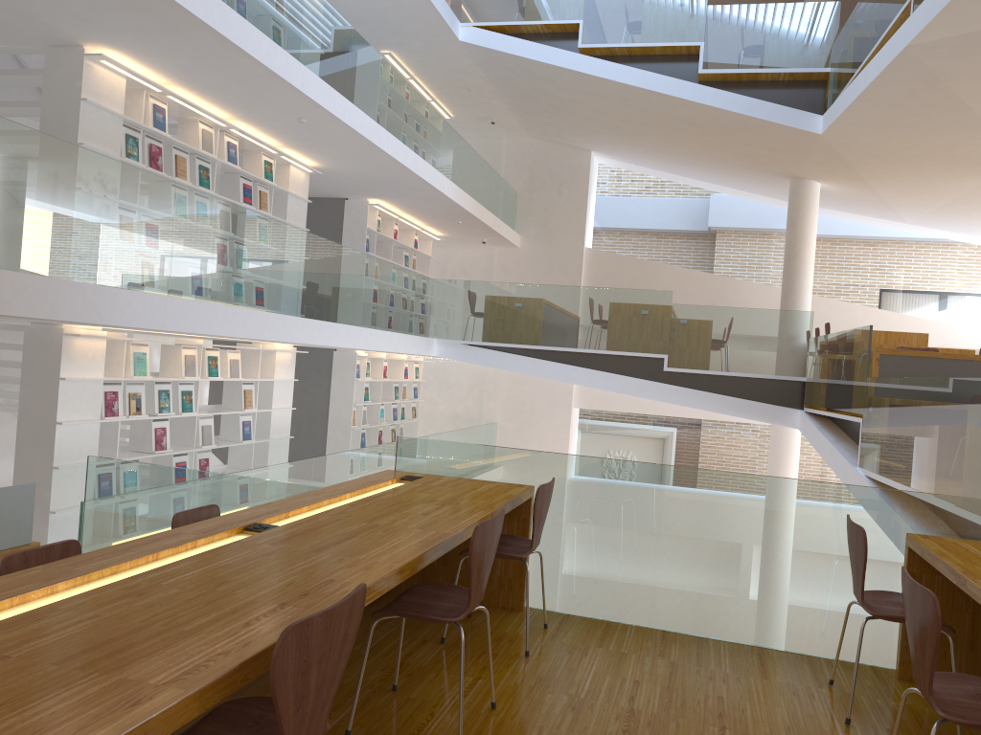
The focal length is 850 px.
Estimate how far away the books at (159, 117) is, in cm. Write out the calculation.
Endpoints: (159, 104), (159, 130)
Physical size ~ 21.6 cm
Size in the image = 130 - 104 = 26 px
Depth = focal length * physical size / size in the image = 850 * 21.6 / 26 = 706.2 cm
